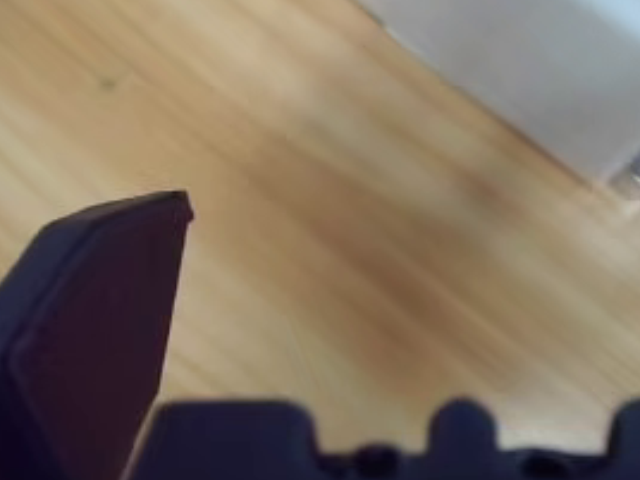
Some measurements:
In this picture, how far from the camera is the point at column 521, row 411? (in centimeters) 29.8 cm.
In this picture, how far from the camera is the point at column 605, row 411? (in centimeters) 29.2 cm.
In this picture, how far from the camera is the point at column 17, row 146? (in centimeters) 35.1 cm.
